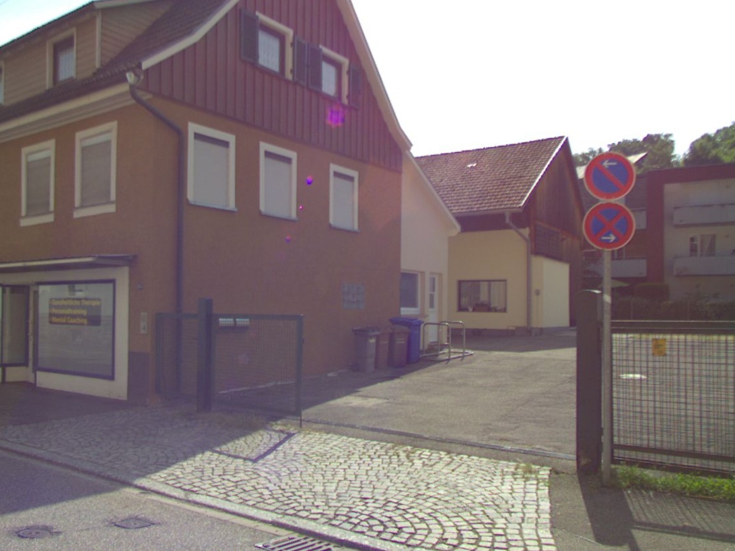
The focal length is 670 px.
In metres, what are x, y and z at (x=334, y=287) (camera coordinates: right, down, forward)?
(-0.75, 0.26, 15.18)

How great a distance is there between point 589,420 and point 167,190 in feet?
23.6

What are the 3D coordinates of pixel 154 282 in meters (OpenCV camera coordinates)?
(-3.48, 0.11, 10.65)

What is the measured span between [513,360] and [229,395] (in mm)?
8828

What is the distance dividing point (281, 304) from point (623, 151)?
8315 millimetres

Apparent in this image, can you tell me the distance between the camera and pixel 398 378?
563 inches

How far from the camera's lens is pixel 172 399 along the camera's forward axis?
33.6ft

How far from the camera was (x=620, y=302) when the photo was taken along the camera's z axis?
43426 mm

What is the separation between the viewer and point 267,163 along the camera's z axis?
13291 mm

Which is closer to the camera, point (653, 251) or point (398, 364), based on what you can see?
point (398, 364)

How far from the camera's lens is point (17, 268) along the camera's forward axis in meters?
11.2

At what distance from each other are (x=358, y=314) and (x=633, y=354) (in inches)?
352

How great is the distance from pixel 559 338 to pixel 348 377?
14973 mm

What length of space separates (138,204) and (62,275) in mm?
2458

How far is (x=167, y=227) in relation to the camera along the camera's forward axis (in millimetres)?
10918

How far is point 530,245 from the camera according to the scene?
2704 centimetres

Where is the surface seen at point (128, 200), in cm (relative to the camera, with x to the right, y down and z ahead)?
(-402, -125, 1092)

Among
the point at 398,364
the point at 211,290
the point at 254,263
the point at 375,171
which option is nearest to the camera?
the point at 211,290

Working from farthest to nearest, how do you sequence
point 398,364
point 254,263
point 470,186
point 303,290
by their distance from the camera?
point 470,186 > point 398,364 > point 303,290 > point 254,263

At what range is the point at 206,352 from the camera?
38.1 feet

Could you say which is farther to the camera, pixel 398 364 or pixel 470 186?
pixel 470 186

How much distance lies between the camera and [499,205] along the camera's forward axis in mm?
25602

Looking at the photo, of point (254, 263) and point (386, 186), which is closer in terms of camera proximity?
point (254, 263)
